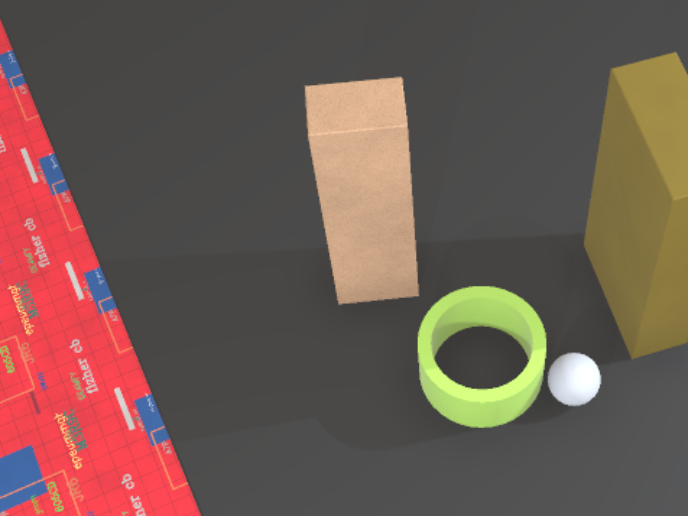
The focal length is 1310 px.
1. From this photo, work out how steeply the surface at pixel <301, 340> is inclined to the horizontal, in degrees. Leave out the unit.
0
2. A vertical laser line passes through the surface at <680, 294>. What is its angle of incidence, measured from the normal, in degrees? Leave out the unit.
90
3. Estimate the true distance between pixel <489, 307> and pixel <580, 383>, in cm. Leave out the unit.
9.4
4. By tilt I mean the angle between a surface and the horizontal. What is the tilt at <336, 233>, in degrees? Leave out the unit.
90
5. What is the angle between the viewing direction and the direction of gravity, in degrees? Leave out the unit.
30
